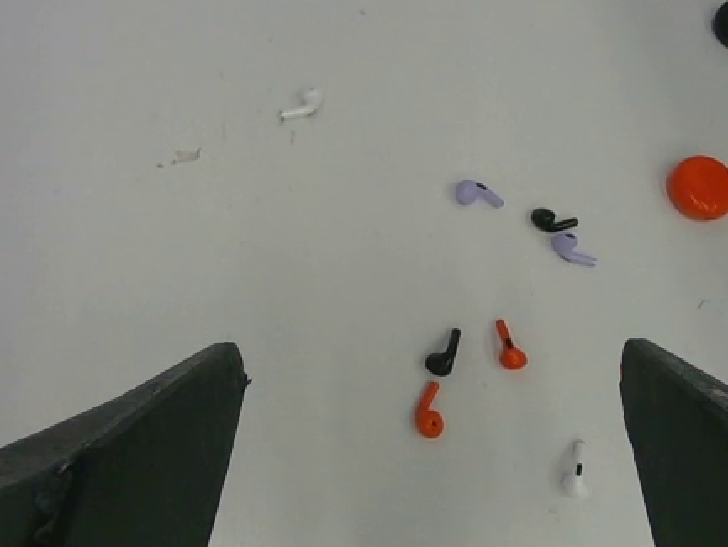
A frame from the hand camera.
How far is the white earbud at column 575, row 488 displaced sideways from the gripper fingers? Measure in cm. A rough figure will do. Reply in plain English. Roughly 8 centimeters right for the white earbud at column 575, row 488.
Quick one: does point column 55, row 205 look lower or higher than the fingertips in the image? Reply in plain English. In the image, point column 55, row 205 appears higher than the fingertips.
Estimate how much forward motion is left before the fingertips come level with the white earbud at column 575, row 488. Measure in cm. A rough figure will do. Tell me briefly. Still 6 centimeters.
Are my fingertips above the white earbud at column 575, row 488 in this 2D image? Yes.
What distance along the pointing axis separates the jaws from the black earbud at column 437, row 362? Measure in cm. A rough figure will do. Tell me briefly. I'd say 12 centimeters.
